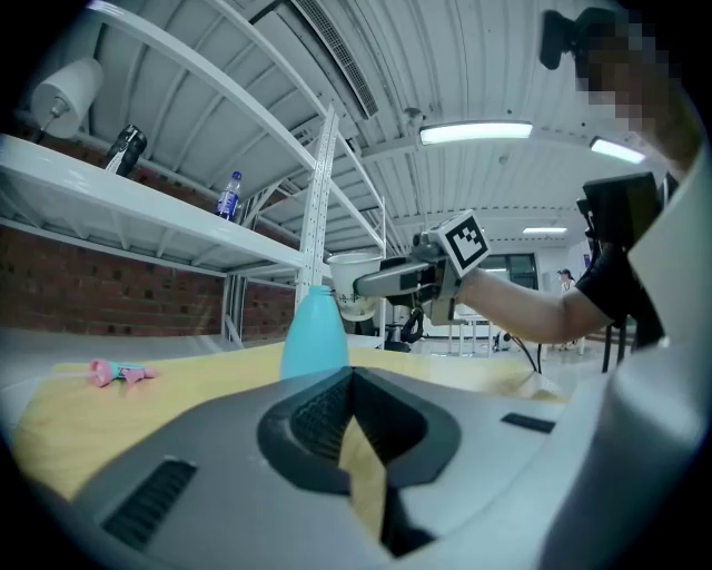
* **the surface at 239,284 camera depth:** 85.1 cm.
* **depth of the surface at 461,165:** 188.5 cm.
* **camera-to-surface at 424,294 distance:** 23.3 cm.
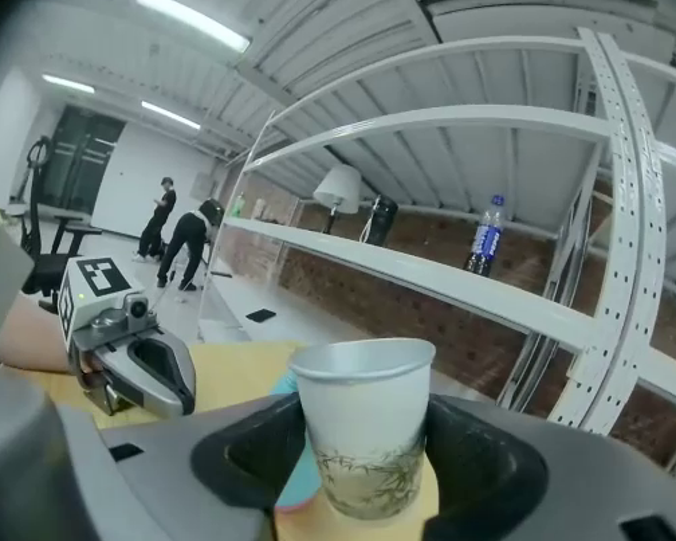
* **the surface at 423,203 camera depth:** 104.3 cm.
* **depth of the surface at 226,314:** 175.5 cm.
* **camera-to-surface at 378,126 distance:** 55.6 cm.
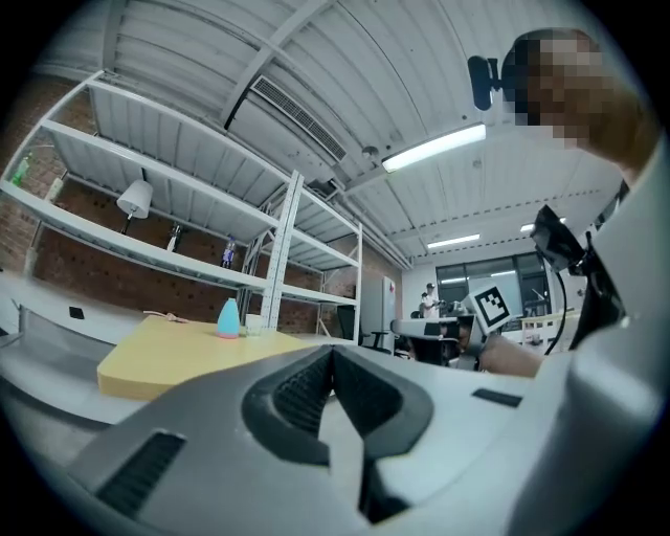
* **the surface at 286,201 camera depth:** 110.7 cm.
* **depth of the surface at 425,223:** 315.0 cm.
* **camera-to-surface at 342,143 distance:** 171.5 cm.
